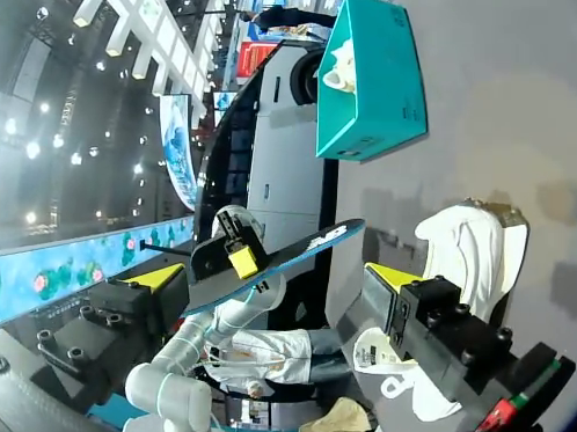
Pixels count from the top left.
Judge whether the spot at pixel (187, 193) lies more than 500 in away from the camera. no
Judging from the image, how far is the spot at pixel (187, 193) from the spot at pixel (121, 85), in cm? about 346.2 cm
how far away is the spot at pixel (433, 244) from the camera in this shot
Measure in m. about 0.231 m
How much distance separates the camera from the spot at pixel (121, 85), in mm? about 4458 mm
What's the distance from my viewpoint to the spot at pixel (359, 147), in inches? about 21.0 in
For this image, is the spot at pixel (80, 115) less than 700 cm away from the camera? yes
